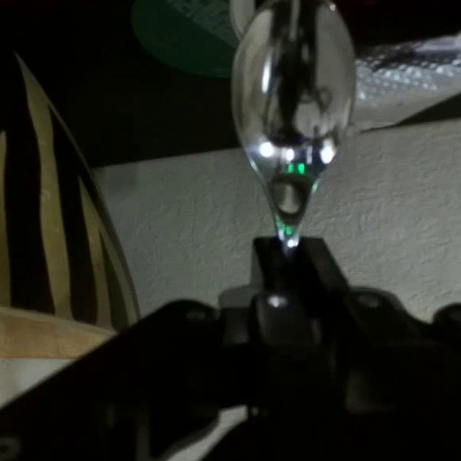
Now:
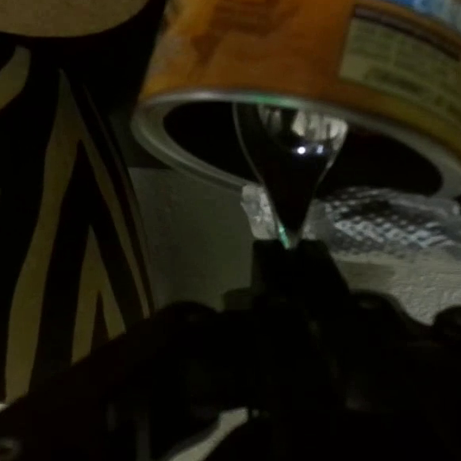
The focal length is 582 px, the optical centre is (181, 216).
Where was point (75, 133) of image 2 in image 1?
[43, 98]
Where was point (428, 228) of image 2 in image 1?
[421, 67]
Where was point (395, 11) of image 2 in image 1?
out of view
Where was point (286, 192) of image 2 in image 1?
moved
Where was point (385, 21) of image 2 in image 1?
out of view
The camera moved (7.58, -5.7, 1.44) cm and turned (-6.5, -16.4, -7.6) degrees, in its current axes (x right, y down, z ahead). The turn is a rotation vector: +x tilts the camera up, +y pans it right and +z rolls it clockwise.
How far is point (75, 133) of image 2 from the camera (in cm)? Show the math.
In image 1: (43, 98)
Lens distortion: small
Without the rotation = (43, 98) rotated by (6.5, 16.4, 7.6) degrees = (232, 24)
Disparity in x = 232 - 75 = 157 px
Pixels from centre = 232 - 181 = 51 px
Depth = (focal length × move right - pixels from centre × move ahead) / disparity = (582 × 7.58 - 51 × 1.44) / 157 = (4411.56 - 73.44) / 157 = 4338.12 / 157 = 27.6 cm
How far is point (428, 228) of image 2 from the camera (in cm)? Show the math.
In image 1: (421, 67)
Lens distortion: small
Without the rotation = (421, 67) rotated by (6.5, 16.4, 7.6) degrees = (693, 11)
Disparity in x = 693 - 428 = 265 px
Pixels from centre = 693 - 181 = 512 px
Depth = (focal length × move right - pixels from centre × move ahead) / disparity = (582 × 7.58 - 512 × 1.44) / 265 = (4411.56 - 737.28) / 265 = 3674.28 / 265 = 13.9 cm
